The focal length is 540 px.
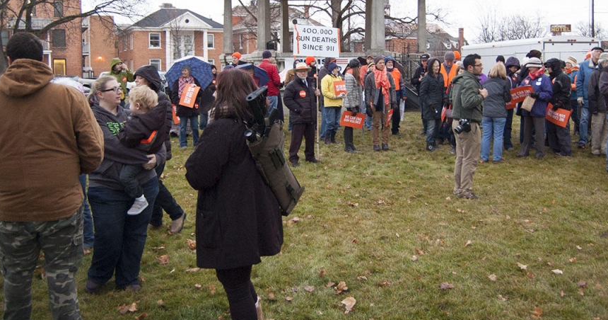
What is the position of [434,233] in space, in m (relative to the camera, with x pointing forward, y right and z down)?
(6.54, 1.58, 0.90)

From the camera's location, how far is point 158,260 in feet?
19.2

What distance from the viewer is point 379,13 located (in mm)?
18628

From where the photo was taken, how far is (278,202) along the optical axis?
3702 mm

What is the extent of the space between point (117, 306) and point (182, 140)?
836 centimetres

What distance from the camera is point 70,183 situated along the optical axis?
141 inches

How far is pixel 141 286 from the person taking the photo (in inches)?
205

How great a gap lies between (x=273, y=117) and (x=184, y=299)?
2313mm

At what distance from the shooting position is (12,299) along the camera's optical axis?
3732 mm

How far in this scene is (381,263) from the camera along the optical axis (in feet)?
18.6

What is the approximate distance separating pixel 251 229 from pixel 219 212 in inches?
9.2

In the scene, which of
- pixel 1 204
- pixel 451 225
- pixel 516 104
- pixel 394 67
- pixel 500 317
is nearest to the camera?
pixel 1 204

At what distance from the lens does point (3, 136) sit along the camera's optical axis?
3387mm

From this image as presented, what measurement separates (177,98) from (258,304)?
9.12 m

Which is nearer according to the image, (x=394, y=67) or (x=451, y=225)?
(x=451, y=225)

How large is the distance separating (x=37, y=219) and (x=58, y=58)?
6769 cm

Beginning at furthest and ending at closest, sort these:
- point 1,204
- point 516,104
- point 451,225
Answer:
point 516,104 > point 451,225 > point 1,204

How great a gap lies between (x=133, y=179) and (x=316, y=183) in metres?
4.88

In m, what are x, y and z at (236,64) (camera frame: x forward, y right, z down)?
(14.22, -1.77, -2.52)

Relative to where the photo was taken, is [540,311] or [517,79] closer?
[540,311]

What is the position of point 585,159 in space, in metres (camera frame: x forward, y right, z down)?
(10.93, 5.76, -0.01)

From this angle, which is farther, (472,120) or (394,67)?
(394,67)

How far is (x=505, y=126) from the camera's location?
12.3 m
